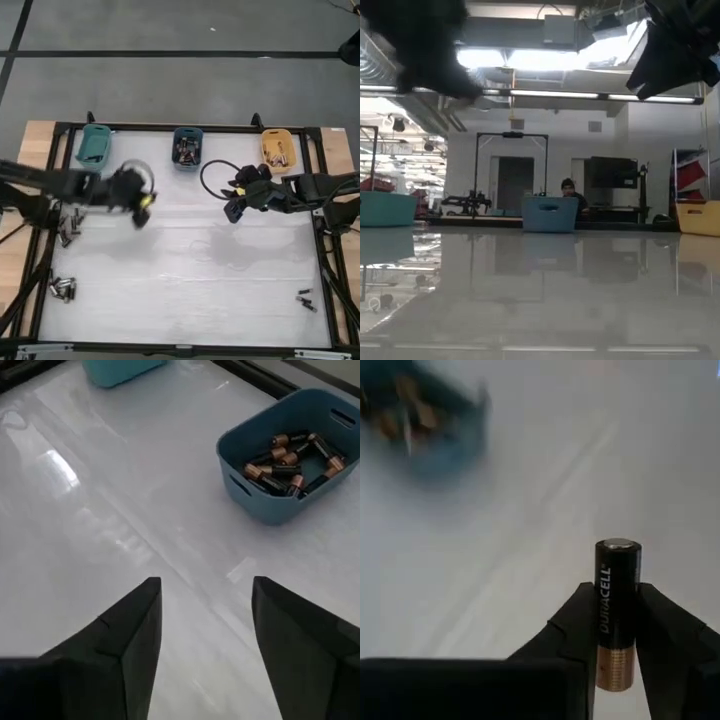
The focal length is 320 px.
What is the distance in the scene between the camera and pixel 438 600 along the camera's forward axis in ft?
0.898

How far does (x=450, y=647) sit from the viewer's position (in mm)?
258

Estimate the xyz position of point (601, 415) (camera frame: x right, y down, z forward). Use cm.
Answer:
(7.5, -15.0, 38.7)

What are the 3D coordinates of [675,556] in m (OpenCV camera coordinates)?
(0.135, 0.016, 0.309)

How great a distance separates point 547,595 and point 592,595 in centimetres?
19.3

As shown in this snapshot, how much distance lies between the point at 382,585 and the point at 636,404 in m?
0.350

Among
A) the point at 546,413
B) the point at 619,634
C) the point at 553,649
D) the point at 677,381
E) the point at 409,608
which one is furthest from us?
the point at 677,381

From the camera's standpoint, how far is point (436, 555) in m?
0.291

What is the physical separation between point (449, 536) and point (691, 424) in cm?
32.5

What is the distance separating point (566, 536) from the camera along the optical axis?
309 millimetres

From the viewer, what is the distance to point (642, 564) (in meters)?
0.302

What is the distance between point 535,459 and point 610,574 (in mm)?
276

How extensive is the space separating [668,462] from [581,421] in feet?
0.369

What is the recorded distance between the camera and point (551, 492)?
331mm

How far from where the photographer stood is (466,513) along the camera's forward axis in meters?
0.312

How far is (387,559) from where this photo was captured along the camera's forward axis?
286 mm

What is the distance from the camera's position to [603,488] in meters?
0.338

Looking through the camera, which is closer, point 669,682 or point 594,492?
point 669,682

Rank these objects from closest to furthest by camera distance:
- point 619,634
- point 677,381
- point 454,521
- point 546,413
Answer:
point 619,634 → point 454,521 → point 546,413 → point 677,381

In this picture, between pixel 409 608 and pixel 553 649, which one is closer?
pixel 553 649

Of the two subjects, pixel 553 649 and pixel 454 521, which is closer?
pixel 553 649

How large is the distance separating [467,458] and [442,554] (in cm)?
9.8

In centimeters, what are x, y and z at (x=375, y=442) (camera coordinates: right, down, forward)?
(-13.0, -7.8, 27.3)
